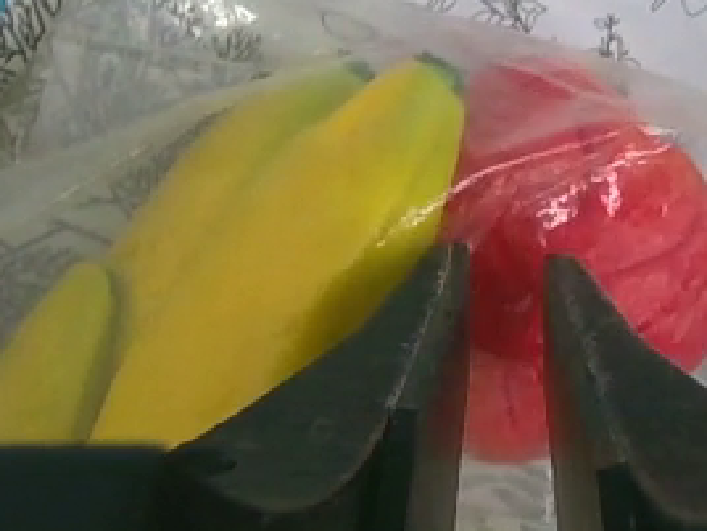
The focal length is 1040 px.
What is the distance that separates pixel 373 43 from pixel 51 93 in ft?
0.190

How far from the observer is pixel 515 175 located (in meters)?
0.151

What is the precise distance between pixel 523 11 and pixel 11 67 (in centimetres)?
9.5

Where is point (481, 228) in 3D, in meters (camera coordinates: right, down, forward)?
(0.019, -0.005, 0.151)

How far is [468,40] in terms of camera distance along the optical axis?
0.202 m

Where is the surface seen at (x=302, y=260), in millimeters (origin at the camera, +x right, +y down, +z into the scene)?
(-6, -1, 140)

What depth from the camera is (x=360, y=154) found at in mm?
145

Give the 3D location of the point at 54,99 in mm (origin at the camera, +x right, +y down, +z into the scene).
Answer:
(-51, -29, 185)

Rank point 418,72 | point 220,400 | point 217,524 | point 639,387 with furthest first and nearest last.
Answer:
point 418,72
point 220,400
point 639,387
point 217,524

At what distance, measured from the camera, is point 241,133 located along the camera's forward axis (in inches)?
6.13

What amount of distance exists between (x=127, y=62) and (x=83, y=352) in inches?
2.40

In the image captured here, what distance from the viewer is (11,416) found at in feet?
0.492

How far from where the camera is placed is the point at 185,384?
13.6cm

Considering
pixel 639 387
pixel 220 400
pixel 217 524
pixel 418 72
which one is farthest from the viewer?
pixel 418 72

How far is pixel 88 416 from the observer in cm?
14.5

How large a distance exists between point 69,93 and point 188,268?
58mm

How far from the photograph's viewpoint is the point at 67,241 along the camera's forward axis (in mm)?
175

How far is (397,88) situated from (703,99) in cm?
9.8

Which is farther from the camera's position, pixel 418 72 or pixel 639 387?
pixel 418 72

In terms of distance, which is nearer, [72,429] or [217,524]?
[217,524]

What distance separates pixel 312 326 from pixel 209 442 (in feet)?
0.177

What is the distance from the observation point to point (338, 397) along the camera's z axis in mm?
93
